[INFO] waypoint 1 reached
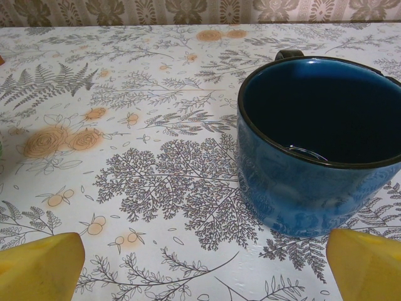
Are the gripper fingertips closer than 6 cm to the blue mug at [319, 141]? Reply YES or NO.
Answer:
NO
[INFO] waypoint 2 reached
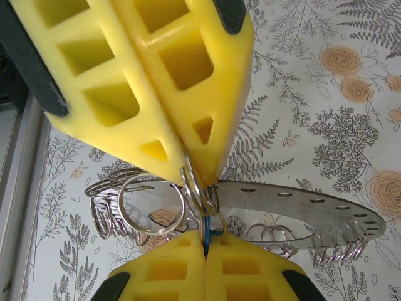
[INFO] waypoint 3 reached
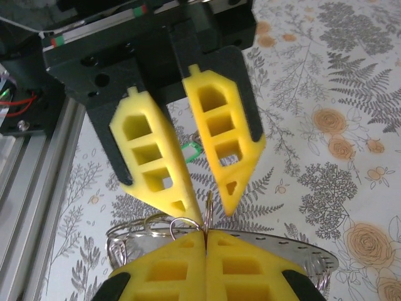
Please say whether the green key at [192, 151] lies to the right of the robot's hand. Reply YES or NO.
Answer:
NO
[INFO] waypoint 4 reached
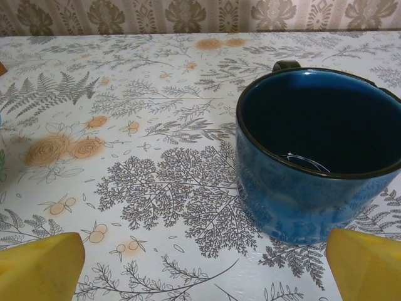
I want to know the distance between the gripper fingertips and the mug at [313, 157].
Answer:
14.2 cm
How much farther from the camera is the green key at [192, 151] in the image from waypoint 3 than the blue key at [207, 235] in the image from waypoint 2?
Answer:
20.9 cm
